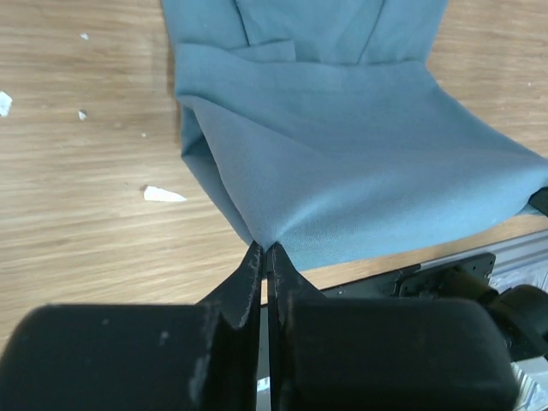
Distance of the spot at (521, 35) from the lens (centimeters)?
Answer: 40.3 cm
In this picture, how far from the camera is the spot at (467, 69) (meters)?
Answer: 0.386 m
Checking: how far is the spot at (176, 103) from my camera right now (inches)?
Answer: 10.7 in
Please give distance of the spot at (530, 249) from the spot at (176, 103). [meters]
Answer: 0.628 m
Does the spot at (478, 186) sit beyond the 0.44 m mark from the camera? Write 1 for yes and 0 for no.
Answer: 0
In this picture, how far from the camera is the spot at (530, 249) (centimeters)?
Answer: 57.9 cm
